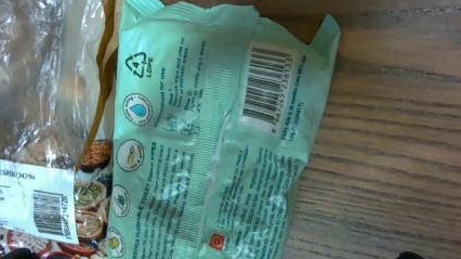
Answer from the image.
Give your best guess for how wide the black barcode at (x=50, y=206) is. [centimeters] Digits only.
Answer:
1.5
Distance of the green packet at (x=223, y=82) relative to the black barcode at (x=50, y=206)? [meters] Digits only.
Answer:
0.093
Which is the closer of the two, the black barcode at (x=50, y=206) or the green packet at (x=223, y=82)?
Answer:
green packet
